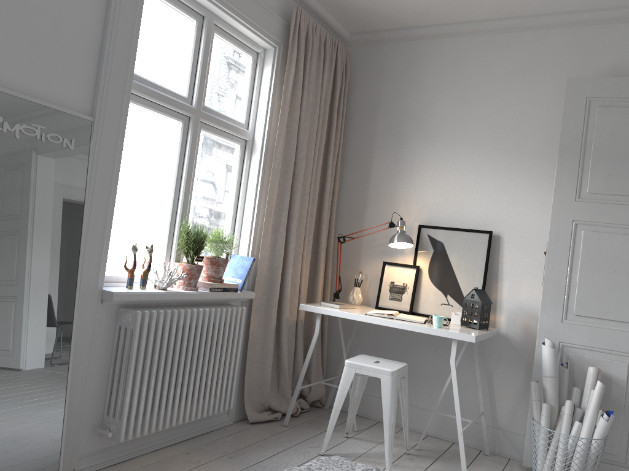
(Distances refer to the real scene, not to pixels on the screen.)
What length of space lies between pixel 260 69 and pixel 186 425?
217cm

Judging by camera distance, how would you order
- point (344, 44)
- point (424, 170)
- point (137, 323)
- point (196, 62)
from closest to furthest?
point (137, 323), point (196, 62), point (424, 170), point (344, 44)

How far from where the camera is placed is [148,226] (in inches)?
110

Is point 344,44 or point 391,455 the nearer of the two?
point 391,455

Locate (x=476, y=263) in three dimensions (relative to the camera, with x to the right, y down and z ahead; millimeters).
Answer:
(1047, 193, 3523)

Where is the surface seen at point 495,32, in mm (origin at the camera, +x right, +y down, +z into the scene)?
(1215, -1355, 3658)

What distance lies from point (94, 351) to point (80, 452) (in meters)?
0.45

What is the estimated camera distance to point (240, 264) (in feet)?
10.8

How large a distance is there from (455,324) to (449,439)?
81 centimetres

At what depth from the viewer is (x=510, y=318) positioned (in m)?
3.45

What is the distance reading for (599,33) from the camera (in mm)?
3355

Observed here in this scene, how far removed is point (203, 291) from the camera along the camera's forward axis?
2967 millimetres

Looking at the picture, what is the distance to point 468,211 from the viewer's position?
11.9ft

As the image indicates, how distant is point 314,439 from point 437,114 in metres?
2.31

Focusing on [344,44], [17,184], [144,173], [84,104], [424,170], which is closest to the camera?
[17,184]

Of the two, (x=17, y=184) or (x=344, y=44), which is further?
(x=344, y=44)

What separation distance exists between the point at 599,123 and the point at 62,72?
286cm

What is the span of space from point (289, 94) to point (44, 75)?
5.21 feet

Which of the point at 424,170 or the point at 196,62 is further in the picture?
the point at 424,170

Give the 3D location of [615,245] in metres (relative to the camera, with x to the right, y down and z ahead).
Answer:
(1.72, 0.07, 3.12)

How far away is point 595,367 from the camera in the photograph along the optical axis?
10.2ft

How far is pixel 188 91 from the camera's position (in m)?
2.93

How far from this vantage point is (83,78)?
2263mm
